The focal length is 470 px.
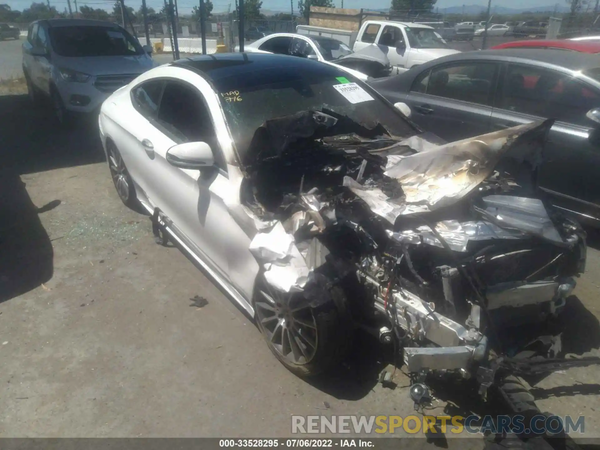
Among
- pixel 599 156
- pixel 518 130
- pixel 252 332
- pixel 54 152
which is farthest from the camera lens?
pixel 54 152

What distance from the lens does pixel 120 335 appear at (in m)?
3.46

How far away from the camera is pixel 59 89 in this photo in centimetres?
819

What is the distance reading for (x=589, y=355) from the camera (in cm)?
316

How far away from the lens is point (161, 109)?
4.19m

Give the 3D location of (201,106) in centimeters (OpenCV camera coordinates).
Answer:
(-76, -92, 363)

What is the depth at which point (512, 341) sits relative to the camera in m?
2.92

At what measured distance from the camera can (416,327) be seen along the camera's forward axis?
2.51 meters

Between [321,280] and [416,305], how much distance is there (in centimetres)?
53

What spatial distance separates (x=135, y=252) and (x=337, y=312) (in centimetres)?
258

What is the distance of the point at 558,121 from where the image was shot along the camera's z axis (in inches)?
179

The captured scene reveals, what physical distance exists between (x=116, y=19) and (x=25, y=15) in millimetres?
20758

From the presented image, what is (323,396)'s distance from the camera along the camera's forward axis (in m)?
2.92

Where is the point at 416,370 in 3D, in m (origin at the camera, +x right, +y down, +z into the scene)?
(0.59, 0.73, 2.38)

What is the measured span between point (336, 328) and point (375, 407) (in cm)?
55

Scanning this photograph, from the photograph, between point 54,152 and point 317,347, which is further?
point 54,152

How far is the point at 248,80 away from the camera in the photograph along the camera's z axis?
377 centimetres

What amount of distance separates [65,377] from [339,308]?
1880mm

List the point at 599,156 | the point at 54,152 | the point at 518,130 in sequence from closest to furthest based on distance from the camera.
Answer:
the point at 518,130, the point at 599,156, the point at 54,152

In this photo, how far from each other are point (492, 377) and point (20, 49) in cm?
3580

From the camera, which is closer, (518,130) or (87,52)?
(518,130)

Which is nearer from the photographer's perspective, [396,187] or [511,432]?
[511,432]

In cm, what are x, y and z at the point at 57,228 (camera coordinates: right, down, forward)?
(-259, 4, 502)
